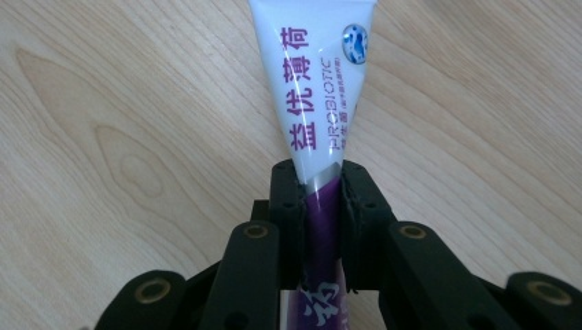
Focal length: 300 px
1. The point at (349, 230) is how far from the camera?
78 mm
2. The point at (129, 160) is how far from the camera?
139 mm
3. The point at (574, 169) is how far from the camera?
134 mm
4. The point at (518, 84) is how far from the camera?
137 mm
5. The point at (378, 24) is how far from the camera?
142 mm
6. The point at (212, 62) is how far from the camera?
142 mm
